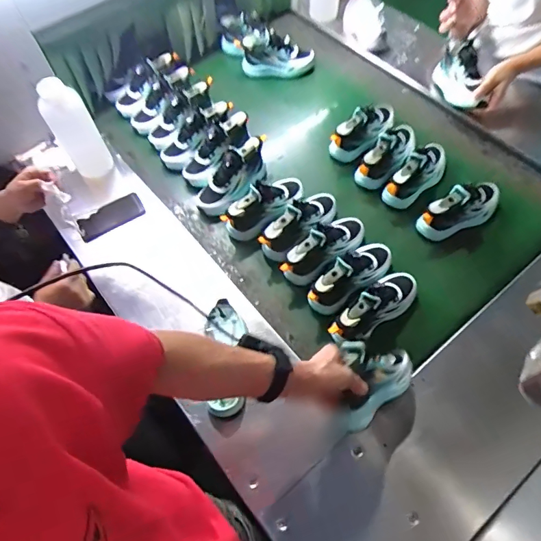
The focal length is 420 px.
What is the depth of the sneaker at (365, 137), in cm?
109.8
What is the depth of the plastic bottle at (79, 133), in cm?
106.7
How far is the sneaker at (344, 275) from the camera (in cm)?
89.7
